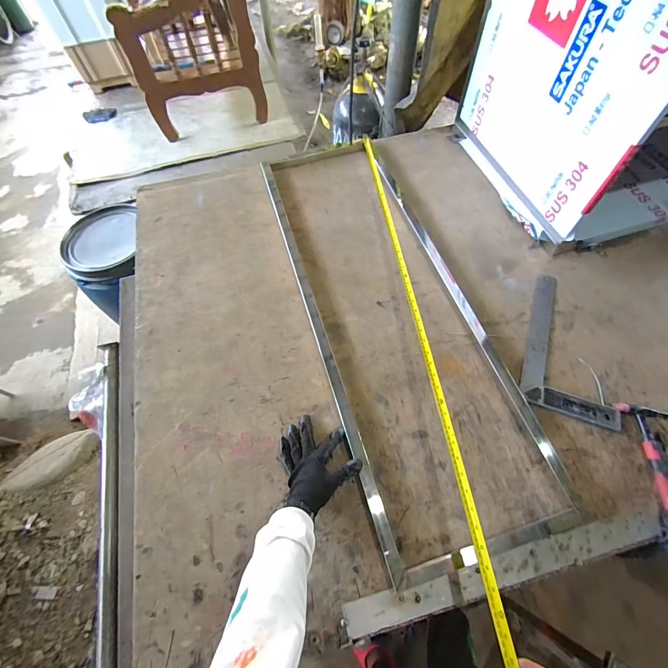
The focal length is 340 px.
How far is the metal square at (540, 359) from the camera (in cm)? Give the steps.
Edges: (538, 275), (613, 432)
Physical size ≈ 38.7 cm
Apparent size = sqrt((613 - 538)^2 + (432 - 275)^2) = 174 px
Distance = focal length * physical size / apparent size = 340 * 38.7 / 174 = 75.6 cm
